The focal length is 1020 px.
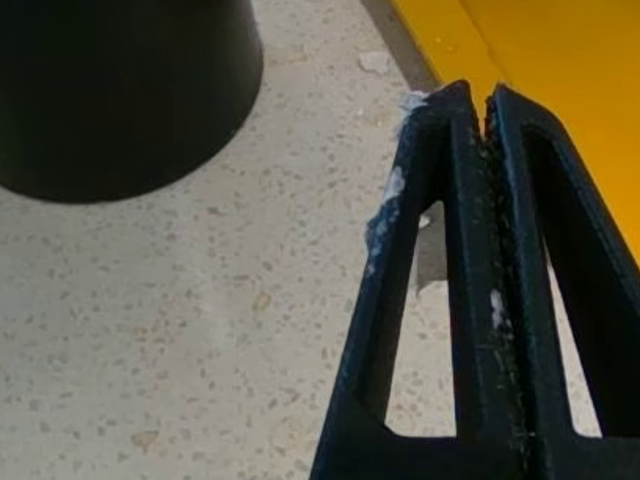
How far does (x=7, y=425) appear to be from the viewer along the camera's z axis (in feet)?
1.173

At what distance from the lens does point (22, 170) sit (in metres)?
0.388

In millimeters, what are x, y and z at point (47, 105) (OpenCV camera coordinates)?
(-96, -48, 355)

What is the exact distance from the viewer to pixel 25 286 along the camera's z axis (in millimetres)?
385

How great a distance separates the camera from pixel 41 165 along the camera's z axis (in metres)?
0.383

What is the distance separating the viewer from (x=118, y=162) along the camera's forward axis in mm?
385

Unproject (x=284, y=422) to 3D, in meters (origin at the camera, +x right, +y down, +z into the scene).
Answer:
(-0.012, 0.062, 0.354)

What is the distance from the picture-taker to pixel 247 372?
1.192 feet

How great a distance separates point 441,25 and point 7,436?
226 millimetres

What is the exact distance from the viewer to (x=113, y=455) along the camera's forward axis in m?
0.351

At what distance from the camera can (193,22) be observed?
357 mm

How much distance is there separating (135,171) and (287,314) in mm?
82

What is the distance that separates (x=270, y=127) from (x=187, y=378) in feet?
0.372

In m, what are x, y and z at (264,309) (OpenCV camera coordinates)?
(-0.021, 0.025, 0.376)

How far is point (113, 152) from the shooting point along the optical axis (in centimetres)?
38.0
